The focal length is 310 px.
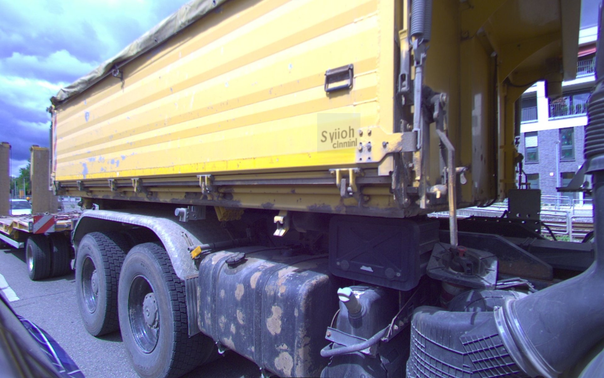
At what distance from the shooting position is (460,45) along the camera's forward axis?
48.0 inches

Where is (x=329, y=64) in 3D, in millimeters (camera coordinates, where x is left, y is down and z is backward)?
(-136, -507, -1326)

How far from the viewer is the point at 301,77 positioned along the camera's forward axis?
138 centimetres

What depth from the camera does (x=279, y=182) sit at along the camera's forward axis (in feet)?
4.99

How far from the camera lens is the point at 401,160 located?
41.8 inches

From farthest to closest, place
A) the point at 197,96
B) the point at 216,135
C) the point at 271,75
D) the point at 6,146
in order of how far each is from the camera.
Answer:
1. the point at 6,146
2. the point at 216,135
3. the point at 197,96
4. the point at 271,75

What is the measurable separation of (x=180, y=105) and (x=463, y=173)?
141cm

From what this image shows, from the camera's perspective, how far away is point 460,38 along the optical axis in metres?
1.24

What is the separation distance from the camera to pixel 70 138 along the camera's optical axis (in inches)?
139

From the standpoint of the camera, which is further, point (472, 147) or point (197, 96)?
point (197, 96)

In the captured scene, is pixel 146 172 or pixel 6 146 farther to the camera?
pixel 6 146

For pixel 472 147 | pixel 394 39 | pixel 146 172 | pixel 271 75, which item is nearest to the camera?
pixel 394 39

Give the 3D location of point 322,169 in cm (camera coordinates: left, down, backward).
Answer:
(-11, -8, -140)

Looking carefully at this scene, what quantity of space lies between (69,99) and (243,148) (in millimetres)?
3075

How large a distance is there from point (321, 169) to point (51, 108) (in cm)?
441

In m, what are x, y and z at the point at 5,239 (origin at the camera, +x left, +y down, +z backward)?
(6.52, 1.11, -7.02)

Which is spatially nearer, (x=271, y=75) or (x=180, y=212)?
(x=271, y=75)

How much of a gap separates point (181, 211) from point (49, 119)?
2.86m

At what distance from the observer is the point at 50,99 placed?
4.04 m

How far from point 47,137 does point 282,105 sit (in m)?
4.39

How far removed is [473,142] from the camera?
3.97 ft

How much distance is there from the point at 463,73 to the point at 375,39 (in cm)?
42

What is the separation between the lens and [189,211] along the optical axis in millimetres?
2752
